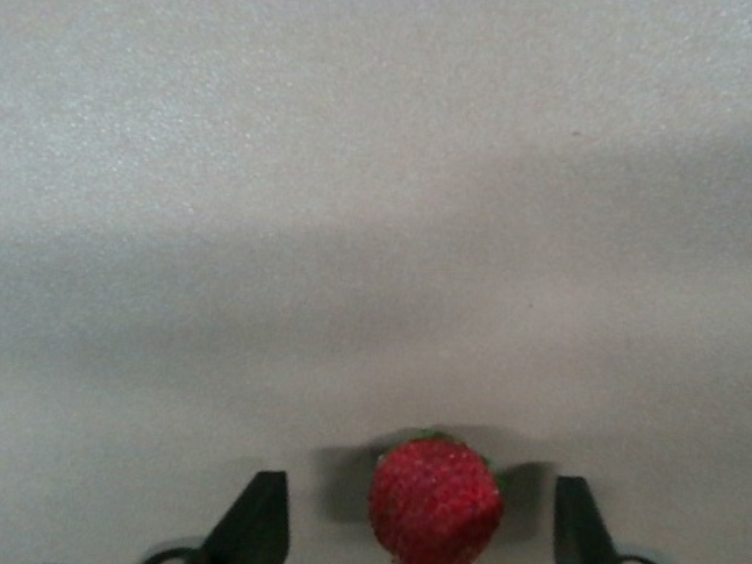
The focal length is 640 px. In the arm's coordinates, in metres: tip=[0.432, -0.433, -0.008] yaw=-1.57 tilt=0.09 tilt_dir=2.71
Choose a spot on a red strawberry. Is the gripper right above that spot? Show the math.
Red strawberry: at (434, 505)
Going straight down, the gripper lands at: (420, 525)
Gap right in the picture ≈ 0.006 m
Gap up in the picture ≈ 0.020 m
Picture right, in the arm's axes = (cos(yaw), sin(yaw)) = (cos(-1.57), sin(-1.57)) = (0.001, -1.000)
Picture up, in the arm's axes = (-sin(yaw), cos(yaw)) = (1.000, 0.001)
Move = gap right × picture right + gap up × picture up = 0.006 × (0.001, -1.000) + 0.020 × (1.000, 0.001) = (0.020, -0.006) m
Target = tip + move = (0.432, -0.433) + (0.020, -0.006) = (0.452, -0.439) m
Length of the move = √(0.020² + (-0.006)²) = 0.021 m
Lined up (within 0.02 m)? 0.021 ≥ 0.02, so no
